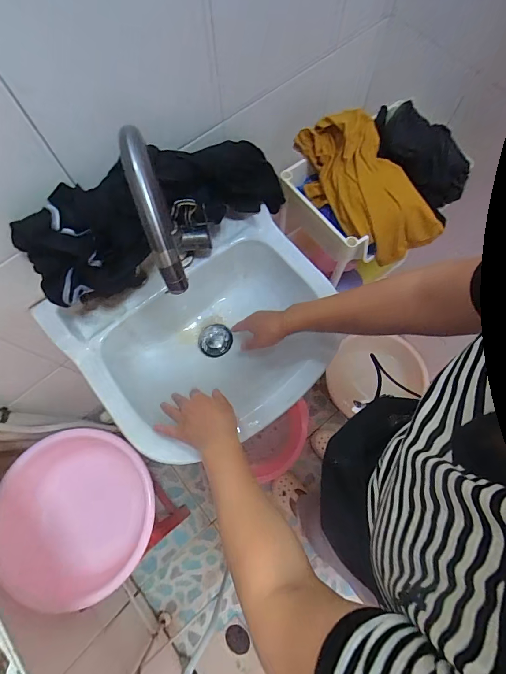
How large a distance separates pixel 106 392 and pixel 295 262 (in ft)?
1.377

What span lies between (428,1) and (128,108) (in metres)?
0.758

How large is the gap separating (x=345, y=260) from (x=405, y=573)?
0.612m

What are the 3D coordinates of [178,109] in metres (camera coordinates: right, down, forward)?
(-0.109, -0.332, 0.514)

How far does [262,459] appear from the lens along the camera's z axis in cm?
131.9

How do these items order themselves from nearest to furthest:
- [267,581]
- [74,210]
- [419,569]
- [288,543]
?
1. [419,569]
2. [267,581]
3. [288,543]
4. [74,210]

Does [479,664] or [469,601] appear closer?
[479,664]

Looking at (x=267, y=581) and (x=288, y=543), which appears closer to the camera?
(x=267, y=581)

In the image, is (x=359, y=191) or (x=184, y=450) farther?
(x=359, y=191)

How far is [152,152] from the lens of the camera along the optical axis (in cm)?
49.1

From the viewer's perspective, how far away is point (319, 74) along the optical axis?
700mm

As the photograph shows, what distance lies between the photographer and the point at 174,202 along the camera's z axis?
1.784 ft

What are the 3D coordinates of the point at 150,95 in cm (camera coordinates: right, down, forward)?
(-13.7, -32.2, 46.8)

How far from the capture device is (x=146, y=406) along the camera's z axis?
1.978ft

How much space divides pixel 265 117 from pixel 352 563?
2.517 ft

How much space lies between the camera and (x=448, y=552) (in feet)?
0.631

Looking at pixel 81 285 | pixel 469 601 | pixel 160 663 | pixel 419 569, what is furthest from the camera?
pixel 160 663

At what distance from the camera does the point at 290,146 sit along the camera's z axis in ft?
2.701

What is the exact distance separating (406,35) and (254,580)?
3.588 feet

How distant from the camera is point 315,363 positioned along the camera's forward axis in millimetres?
624

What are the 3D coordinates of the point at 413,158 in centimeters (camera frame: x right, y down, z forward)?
(32.0, -35.7, 70.4)

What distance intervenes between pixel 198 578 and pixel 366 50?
1.625 meters

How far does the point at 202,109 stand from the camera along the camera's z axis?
0.539 metres
